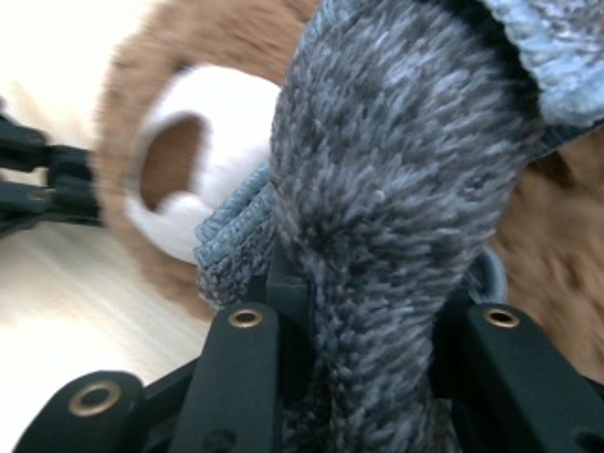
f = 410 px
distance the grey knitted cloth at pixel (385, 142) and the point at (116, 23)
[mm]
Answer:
Taking depth into account, the grey knitted cloth at pixel (385, 142) and the point at (116, 23) are 284 mm apart.
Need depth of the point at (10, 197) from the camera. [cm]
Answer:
From the viewpoint of this photo, the point at (10, 197) is 15.8 cm away.
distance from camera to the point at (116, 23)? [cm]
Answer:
The point at (116, 23) sits 28.0 cm from the camera.
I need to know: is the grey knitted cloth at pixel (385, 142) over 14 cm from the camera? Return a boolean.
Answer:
False
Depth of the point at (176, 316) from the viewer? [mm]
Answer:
The point at (176, 316) is at a depth of 195 mm.
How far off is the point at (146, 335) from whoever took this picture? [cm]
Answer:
Relative to the camera, the point at (146, 335) sits at a depth of 19.0 cm.
